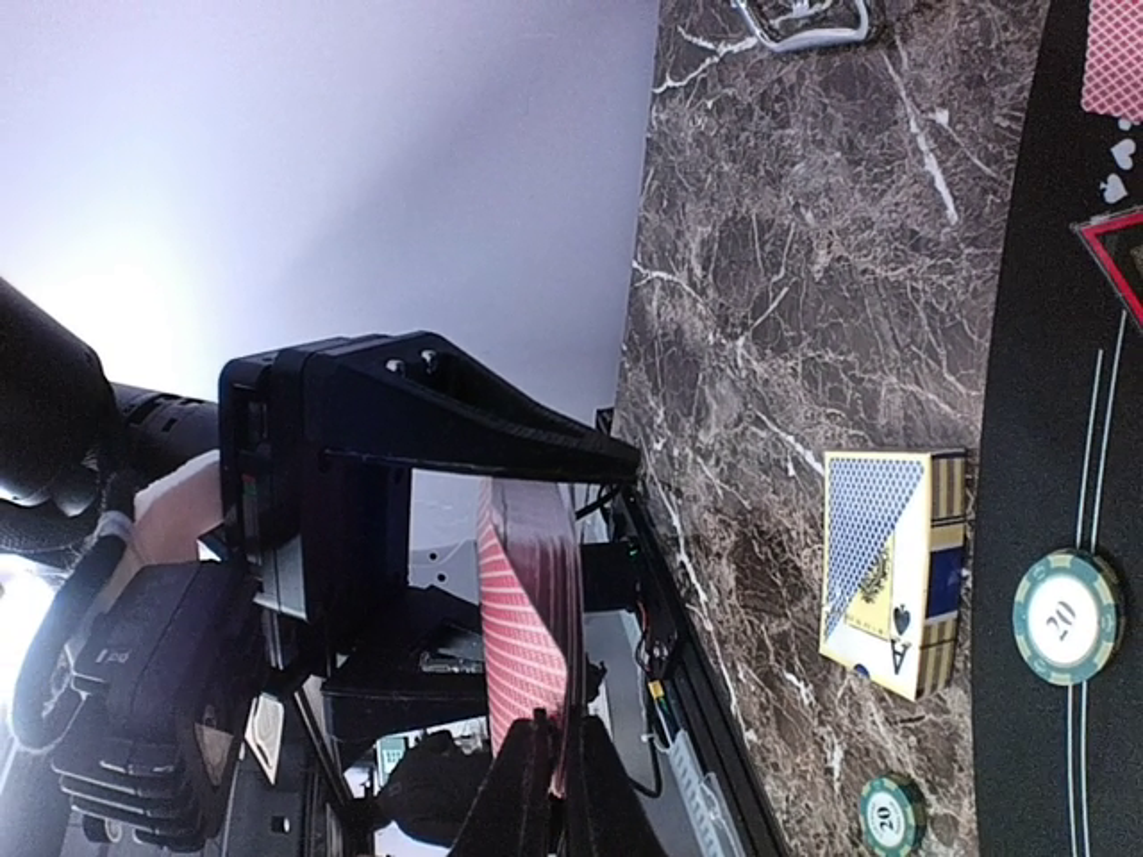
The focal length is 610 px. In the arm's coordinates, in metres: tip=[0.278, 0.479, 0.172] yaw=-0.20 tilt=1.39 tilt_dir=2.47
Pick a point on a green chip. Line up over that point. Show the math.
Green chip: pixel (895, 820)
Where the gripper would land: (556, 739)
Gap right in the image ≈ -0.071 m (measured in the arm's xy plane; from this camera angle, the point appears right of the landing spot)
Gap up in the image ≈ -0.109 m
Image right, in the arm's axes = (cos(yaw), sin(yaw)) = (cos(-0.20), sin(-0.20)) = (0.980, -0.199)
Image up, in the arm's axes = (-sin(yaw), cos(yaw)) = (0.199, 0.980)
Move = gap right × image right + gap up × image up = -0.071 × (0.980, -0.199) + (-0.109) × (0.199, 0.980) = (-0.091, -0.093) m
New position = tip + move = (0.278, 0.479) + (-0.091, -0.093) = (0.187, 0.386) m
Length of the move = √((-0.091)² + (-0.093)²) = 0.130 m
Lined up to begin with (within 0.02 m)? 0.130 ≥ 0.02, so no
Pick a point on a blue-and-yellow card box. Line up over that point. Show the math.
Blue-and-yellow card box: pixel (895, 504)
Where the gripper would land: (556, 739)
Gap right in the image ≈ -0.077 m (measured in the arm's xy plane; from this camera angle, the point appears right of the landing spot)
Gap up in the image ≈ 0.026 m
Image right, in the arm's axes = (cos(yaw), sin(yaw)) = (cos(-0.20), sin(-0.20)) = (0.980, -0.199)
Image up, in the arm's axes = (-sin(yaw), cos(yaw)) = (0.199, 0.980)
Move = gap right × image right + gap up × image up = -0.077 × (0.980, -0.199) + 0.026 × (0.199, 0.980) = (-0.070, 0.041) m
New position = tip + move = (0.278, 0.479) + (-0.070, 0.041) = (0.208, 0.520) m
Length of the move = √((-0.070)² + 0.041²) = 0.081 m
Lined up to begin with (within 0.02 m)? 0.081 ≥ 0.02, so no
